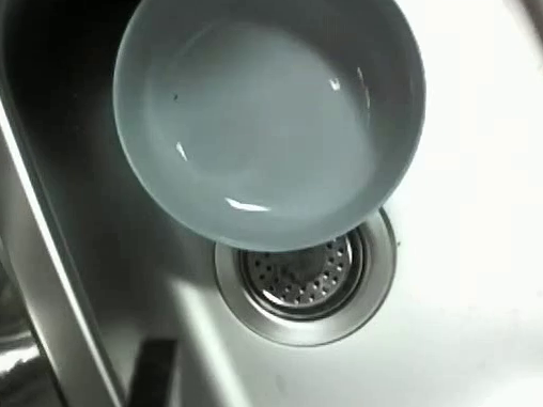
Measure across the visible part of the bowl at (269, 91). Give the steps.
Actual span ≈ 18.0 cm
Edges: (112, 93), (424, 93)
Span in pixels = 424 - 112 = 312 px
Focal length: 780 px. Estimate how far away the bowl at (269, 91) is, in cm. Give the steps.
Distance = focal length × actual span / span in pixels = 780 × 18.0 / 312 = 45.0 cm
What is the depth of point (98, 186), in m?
0.491
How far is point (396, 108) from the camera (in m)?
0.470
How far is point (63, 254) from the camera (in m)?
0.360
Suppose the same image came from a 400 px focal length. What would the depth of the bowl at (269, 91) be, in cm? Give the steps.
Distance = focal length × actual span / span in pixels = 400 × 18.0 / 312 = 23.1 cm
